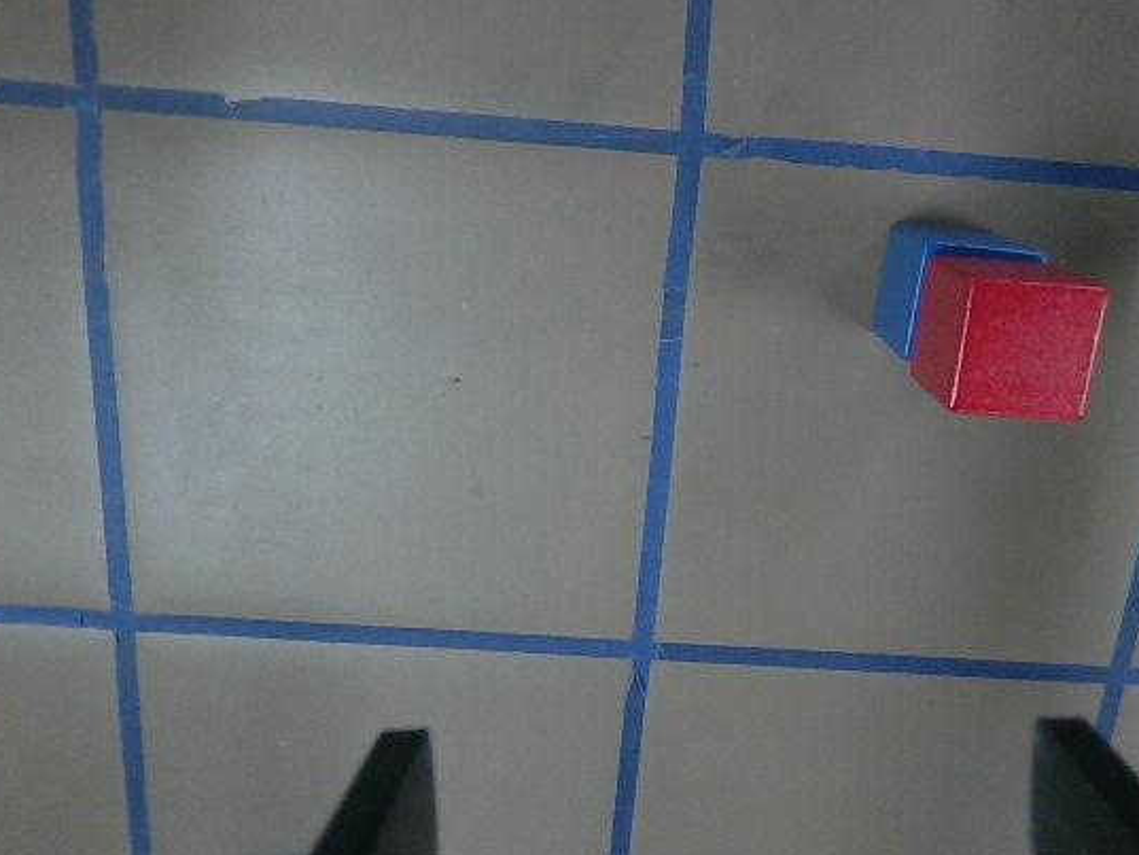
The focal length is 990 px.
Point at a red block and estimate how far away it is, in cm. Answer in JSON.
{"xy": [1010, 327], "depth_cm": 33.8}
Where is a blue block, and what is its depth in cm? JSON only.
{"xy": [915, 240], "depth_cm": 39.3}
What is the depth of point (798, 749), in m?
0.50
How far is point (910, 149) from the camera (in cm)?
41.4
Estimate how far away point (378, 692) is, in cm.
47.8
